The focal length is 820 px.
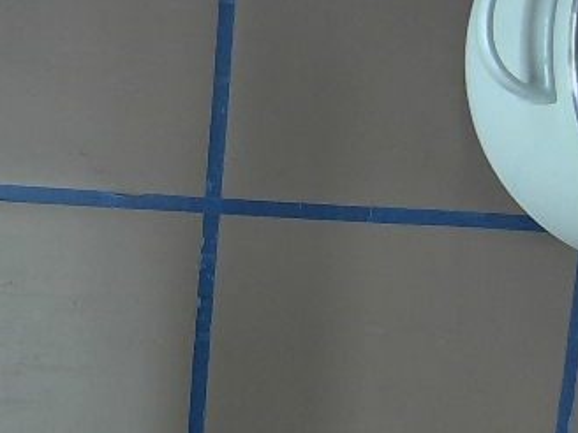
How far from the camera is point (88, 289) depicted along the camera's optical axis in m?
0.483

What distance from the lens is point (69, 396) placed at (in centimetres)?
48.8

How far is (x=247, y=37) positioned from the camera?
0.482 m

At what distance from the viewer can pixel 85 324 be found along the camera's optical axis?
48.5 cm

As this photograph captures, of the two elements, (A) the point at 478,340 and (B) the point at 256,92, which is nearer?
(B) the point at 256,92

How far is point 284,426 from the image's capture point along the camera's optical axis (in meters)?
0.516

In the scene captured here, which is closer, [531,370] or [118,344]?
[118,344]

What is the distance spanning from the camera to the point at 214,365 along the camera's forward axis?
50.2 centimetres

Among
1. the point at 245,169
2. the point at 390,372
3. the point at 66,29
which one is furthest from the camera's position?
the point at 390,372

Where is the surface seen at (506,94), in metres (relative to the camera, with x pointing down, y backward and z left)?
(-0.062, -0.430, -0.110)

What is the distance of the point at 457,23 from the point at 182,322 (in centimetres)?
24.6

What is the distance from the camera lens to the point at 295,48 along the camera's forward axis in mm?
488

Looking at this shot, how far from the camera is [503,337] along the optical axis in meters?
0.535

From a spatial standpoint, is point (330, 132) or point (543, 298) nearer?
point (330, 132)

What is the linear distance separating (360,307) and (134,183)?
0.160m

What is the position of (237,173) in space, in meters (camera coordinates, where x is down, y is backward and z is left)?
(-0.026, -0.491, 0.031)

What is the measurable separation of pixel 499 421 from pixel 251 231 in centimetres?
20.5

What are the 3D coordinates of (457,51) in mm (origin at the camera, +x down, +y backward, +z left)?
(-100, -507, -101)

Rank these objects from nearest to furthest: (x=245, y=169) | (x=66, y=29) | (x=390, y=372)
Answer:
(x=66, y=29)
(x=245, y=169)
(x=390, y=372)

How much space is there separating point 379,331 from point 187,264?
0.421 feet

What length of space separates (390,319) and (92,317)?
0.185 m

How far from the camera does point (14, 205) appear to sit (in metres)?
0.468

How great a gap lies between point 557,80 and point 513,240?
161 mm
